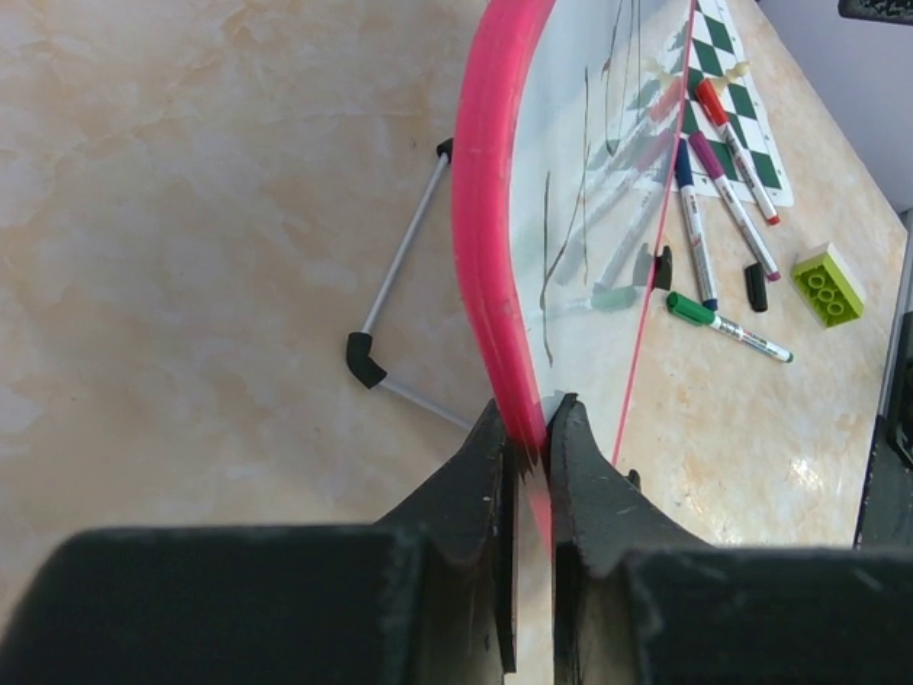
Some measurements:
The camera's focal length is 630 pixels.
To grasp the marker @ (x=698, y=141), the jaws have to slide right.
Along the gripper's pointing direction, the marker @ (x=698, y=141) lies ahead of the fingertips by 376 mm.
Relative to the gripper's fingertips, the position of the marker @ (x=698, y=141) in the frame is higher.
